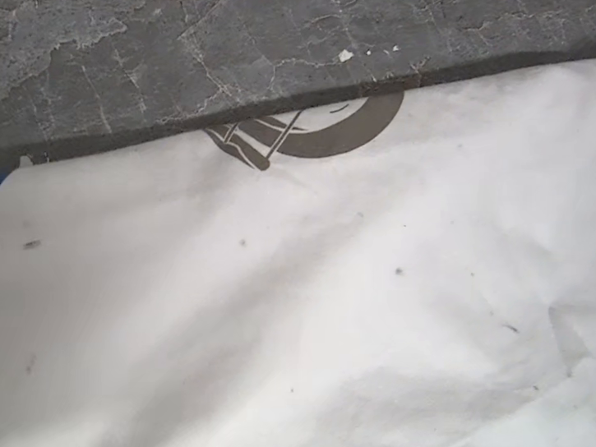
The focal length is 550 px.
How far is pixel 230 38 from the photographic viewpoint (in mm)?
221

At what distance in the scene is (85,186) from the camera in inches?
6.97

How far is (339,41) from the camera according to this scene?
0.806 ft

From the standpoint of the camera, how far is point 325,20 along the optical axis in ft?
0.806

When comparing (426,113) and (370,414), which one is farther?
(426,113)

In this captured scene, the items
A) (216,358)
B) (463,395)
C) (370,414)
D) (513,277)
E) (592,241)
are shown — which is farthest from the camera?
(592,241)

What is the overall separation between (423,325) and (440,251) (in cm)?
3.0

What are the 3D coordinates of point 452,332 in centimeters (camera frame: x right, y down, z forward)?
(5.4, 3.8, 23.1)

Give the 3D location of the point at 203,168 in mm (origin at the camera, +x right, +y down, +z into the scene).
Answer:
(-35, -19, 200)

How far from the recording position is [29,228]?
0.540 ft

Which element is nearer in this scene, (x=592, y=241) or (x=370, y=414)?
(x=370, y=414)

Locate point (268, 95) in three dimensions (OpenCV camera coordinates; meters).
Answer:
(-0.013, -0.048, 0.222)

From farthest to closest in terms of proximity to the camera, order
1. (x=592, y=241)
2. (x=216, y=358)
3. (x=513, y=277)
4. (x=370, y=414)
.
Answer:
(x=592, y=241) > (x=513, y=277) > (x=370, y=414) > (x=216, y=358)

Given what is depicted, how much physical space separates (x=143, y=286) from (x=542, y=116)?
203 mm

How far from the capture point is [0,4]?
0.584ft

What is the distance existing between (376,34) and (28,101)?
15.3 centimetres

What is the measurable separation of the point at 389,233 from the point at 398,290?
2.1 cm

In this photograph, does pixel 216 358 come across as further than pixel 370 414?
No

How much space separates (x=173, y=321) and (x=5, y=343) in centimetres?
5.4

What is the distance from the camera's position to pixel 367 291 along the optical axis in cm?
21.7

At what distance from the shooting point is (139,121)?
0.634 ft

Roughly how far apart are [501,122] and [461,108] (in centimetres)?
2.1

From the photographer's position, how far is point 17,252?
0.161 meters
